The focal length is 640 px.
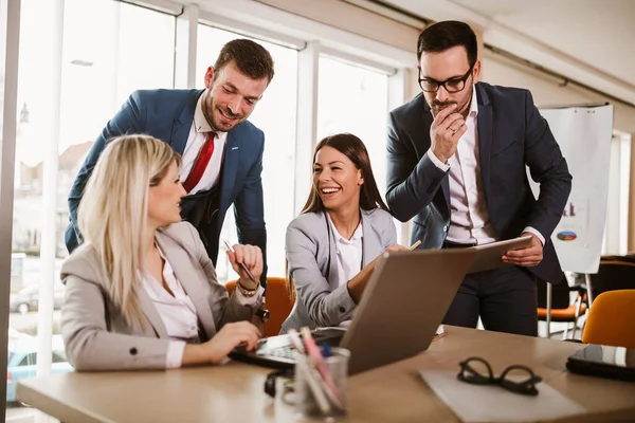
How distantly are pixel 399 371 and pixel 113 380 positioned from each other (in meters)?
0.55

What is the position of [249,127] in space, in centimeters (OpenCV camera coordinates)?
(-27, -33, 255)

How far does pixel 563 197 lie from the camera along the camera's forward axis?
2203mm

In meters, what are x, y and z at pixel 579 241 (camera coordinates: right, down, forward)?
(2.11, 0.24, 5.16)

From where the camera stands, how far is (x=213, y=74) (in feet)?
7.75

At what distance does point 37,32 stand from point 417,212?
2.02 metres

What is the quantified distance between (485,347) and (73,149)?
2.37m

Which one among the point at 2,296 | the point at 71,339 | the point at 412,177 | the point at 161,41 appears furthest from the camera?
the point at 161,41

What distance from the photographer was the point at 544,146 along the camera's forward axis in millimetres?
2250

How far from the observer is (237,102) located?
7.47 ft

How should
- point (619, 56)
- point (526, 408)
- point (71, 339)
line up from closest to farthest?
point (526, 408) → point (71, 339) → point (619, 56)

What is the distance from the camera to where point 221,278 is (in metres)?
3.98

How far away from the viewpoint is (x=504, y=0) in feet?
15.9

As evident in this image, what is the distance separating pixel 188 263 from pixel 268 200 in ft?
8.90

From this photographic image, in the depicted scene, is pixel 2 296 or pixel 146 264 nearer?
pixel 146 264

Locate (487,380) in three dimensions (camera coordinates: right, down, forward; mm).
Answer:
(304, 302, 1145)

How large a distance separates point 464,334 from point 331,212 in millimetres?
688

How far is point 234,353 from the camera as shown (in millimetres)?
1359

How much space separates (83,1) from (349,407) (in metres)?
2.89

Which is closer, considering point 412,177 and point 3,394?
point 412,177

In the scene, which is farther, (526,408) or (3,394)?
(3,394)

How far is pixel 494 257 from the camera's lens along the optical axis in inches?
65.4

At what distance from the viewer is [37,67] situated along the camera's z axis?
3000 millimetres
